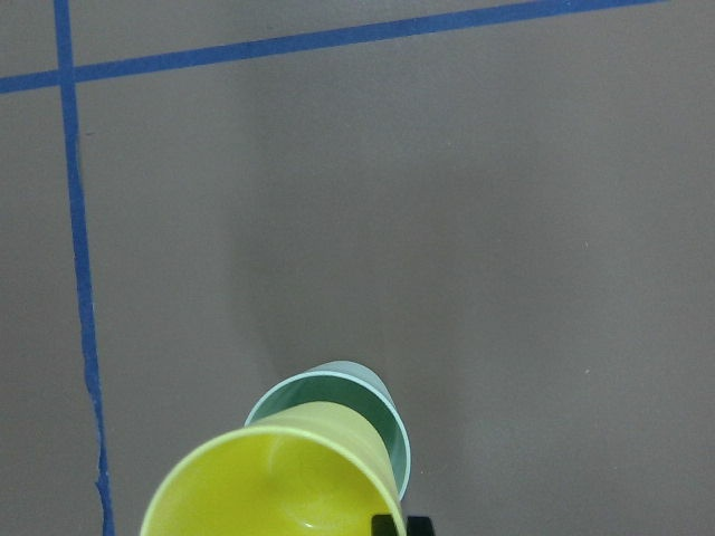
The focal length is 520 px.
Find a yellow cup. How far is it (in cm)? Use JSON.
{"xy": [306, 471], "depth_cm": 21.4}
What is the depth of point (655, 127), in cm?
30.0
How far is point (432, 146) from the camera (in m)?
0.309
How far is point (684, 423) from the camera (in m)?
0.300
